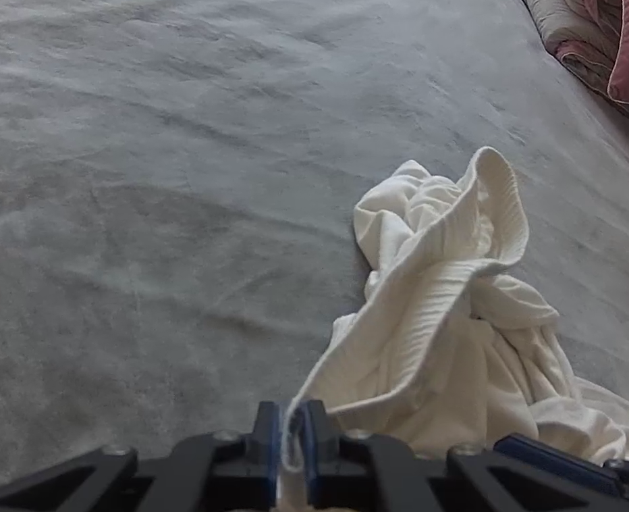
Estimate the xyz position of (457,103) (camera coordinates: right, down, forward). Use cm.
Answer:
(13.5, -14.5, 45.0)

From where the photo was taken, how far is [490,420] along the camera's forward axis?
194mm

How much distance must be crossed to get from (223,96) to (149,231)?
0.391ft

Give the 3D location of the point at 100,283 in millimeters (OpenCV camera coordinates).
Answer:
(-85, 10, 188)

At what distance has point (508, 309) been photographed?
26.0 centimetres

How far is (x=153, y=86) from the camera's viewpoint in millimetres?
273

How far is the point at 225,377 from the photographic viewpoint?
0.19 meters

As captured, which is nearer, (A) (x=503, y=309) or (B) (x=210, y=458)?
(B) (x=210, y=458)

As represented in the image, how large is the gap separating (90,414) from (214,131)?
0.557 feet

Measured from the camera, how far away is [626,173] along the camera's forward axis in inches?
24.52

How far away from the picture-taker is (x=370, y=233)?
259 millimetres

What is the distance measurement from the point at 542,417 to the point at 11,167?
0.942 ft

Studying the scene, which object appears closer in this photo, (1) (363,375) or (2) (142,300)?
(1) (363,375)

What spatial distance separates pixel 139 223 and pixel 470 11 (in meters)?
0.72

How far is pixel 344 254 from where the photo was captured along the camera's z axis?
25.7 centimetres

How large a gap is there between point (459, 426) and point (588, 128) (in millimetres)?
631

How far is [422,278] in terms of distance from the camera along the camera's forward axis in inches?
7.36

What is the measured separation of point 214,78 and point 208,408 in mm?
210

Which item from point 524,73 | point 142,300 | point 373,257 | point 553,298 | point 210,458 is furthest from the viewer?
point 524,73

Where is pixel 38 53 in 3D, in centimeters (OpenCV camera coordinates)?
(-15.9, -12.2, 24.7)

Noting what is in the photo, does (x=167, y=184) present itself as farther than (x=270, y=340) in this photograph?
Yes

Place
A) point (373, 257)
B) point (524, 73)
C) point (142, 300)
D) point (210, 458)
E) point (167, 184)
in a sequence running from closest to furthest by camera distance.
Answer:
point (210, 458)
point (142, 300)
point (167, 184)
point (373, 257)
point (524, 73)

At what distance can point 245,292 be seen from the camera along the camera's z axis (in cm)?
21.8
